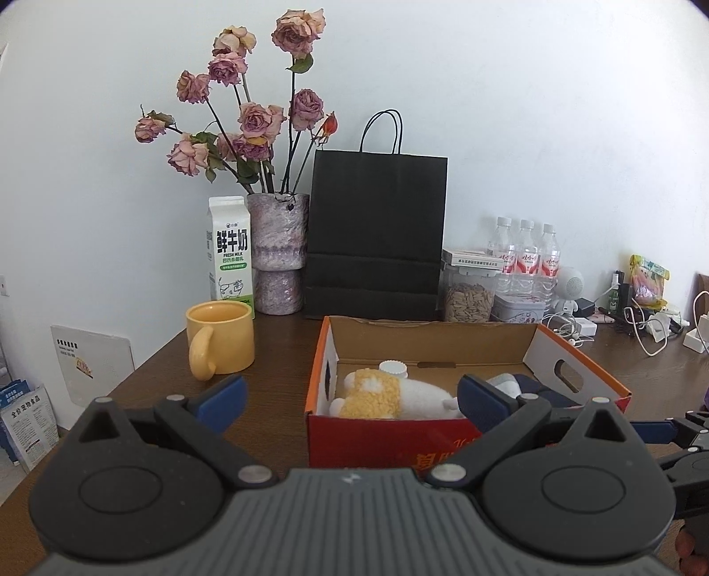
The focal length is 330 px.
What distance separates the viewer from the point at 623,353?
50.1cm

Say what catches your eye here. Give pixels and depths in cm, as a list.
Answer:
- black paper bag [377,231]: 60.8 cm
- cardboard box [575,355]: 35.3 cm

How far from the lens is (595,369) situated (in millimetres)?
310

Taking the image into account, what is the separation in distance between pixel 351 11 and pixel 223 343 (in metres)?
0.78

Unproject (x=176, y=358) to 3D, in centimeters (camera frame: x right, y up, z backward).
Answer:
(-26.4, -9.4, -44.2)

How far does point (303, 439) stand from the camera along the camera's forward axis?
1.007 ft

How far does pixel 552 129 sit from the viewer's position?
2.072 feet

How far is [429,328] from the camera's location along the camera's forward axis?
1.494ft

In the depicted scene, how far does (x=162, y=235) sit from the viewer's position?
72.8 cm

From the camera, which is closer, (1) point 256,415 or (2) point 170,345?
(1) point 256,415

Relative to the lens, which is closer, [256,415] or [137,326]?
[256,415]

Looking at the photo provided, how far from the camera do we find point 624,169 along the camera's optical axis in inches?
25.17

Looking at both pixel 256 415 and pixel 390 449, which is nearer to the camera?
pixel 390 449

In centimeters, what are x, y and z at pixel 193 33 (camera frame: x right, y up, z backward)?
(-41.6, 68.8, -58.4)

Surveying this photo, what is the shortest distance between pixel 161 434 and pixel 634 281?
3.443 feet

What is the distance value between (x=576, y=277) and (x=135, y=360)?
1.22 metres

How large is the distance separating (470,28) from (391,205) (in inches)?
20.95

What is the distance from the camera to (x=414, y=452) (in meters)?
0.24
